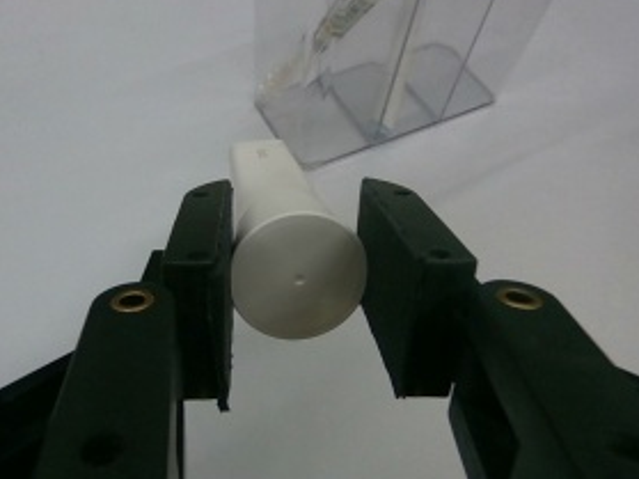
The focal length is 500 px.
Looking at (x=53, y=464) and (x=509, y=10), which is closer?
(x=53, y=464)

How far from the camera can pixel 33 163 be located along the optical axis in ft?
0.784

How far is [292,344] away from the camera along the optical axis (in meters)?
0.203

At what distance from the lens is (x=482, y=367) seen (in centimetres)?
7.6

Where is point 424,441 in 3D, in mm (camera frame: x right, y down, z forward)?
(39, 75, 190)

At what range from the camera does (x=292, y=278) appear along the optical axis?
99 millimetres

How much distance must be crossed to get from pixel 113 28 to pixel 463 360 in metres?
0.309

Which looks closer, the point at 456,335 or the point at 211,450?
the point at 456,335

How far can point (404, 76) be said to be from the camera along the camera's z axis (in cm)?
23.1

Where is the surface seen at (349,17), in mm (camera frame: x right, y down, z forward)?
(10, -81, 185)

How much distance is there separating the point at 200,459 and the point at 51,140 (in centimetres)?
18.0

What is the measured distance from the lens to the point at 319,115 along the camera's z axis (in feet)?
0.740

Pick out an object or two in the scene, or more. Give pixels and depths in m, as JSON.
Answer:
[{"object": "holder", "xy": [417, 56], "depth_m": 0.224}]

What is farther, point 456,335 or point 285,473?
point 285,473

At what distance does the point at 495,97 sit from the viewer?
11.45 inches

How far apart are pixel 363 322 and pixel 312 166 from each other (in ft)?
0.282

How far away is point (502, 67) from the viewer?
10.58 inches

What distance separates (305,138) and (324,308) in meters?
0.148
